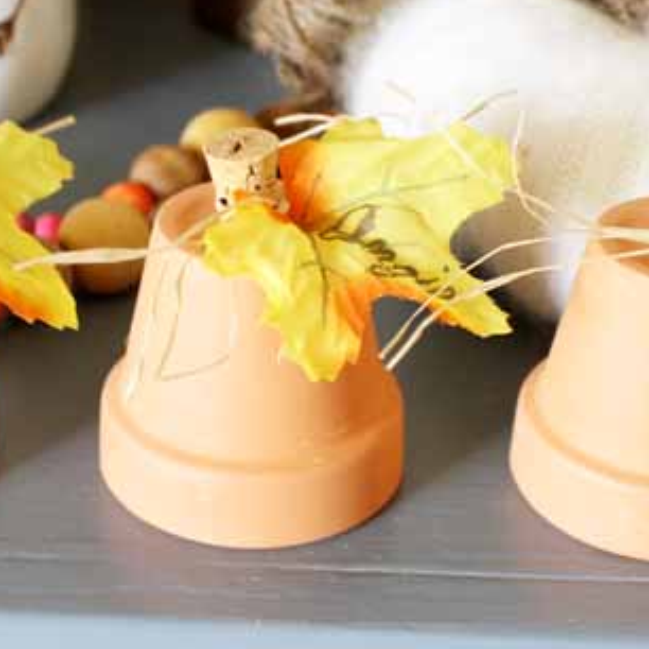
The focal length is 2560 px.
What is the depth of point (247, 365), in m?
0.571
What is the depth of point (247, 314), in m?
0.567
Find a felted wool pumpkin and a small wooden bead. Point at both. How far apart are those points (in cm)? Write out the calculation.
Felted wool pumpkin: at (603, 41), depth: about 65.5 cm
Small wooden bead: at (104, 236), depth: about 67.5 cm
Gap in the image plane: about 13.9 cm
Depth gap = 67.5 - 65.5 = 2.0 cm
Distance = sqrt(gap in the image plane^2 + depth gap^2) = sqrt(13.9^2 + 2.0^2) = 14.0 cm
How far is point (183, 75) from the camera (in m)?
0.812
